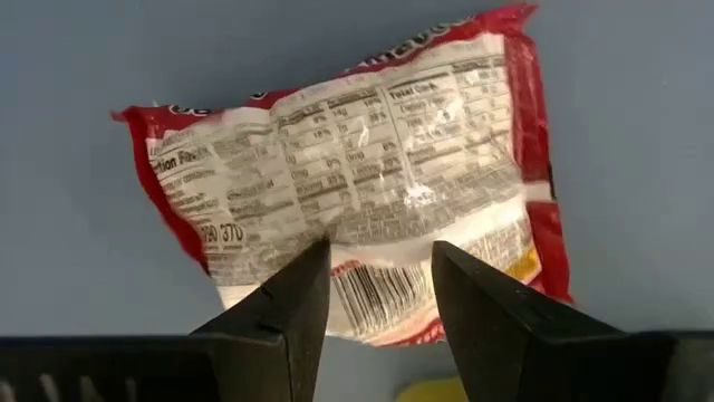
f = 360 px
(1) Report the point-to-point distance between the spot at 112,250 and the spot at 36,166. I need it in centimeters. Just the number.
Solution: 4.2
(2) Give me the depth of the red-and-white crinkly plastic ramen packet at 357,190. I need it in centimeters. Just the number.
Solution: 10.2
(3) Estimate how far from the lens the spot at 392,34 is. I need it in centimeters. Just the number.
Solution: 12.8
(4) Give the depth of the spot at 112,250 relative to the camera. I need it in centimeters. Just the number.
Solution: 15.3
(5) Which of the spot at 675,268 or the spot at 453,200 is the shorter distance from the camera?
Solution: spot at 453,200
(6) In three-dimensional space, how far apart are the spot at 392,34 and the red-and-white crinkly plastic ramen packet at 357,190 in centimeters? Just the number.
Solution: 6.3
